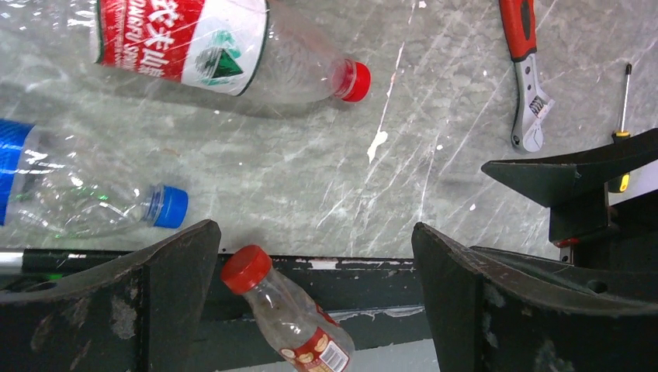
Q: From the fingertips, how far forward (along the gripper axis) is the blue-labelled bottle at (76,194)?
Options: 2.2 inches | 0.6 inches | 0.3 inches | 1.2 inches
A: 2.2 inches
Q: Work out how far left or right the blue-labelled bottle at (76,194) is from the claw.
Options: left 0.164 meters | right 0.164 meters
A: left 0.164 meters
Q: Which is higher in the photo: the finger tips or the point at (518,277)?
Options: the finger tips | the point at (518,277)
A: the finger tips
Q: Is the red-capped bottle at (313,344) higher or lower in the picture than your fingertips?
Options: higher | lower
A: lower
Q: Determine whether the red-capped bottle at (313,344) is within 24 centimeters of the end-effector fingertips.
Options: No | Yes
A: Yes
